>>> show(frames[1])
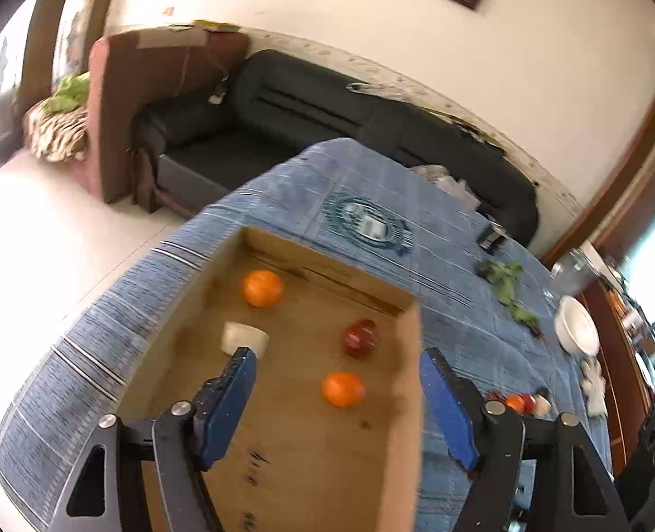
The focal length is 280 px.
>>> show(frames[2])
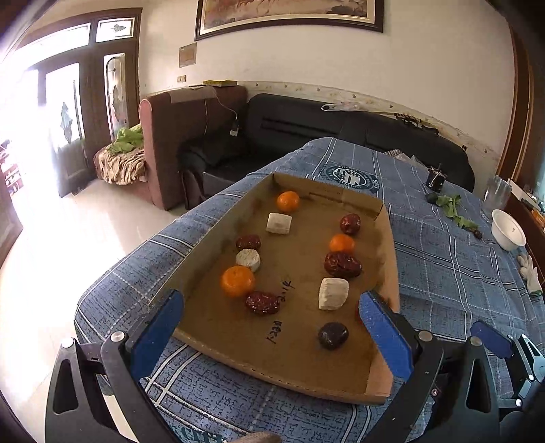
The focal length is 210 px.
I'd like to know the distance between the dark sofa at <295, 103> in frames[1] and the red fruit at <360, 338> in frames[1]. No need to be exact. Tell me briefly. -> It comes to 137 centimetres.
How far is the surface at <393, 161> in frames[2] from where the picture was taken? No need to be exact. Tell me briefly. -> The camera is 62 centimetres from the surface at <393, 161> in frames[2].
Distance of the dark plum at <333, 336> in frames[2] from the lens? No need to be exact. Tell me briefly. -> That's 16 centimetres.
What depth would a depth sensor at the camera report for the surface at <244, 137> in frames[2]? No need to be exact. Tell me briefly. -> I'd say 156 centimetres.
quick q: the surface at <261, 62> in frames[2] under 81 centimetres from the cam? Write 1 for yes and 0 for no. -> 0
